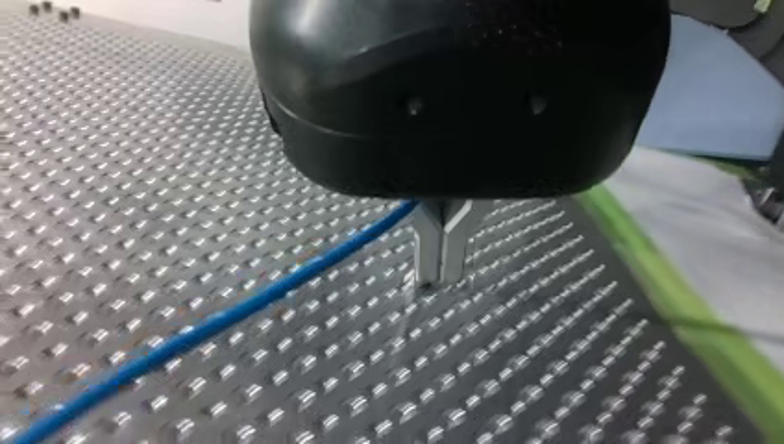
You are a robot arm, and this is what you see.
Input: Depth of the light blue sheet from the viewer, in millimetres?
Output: 908 millimeters.
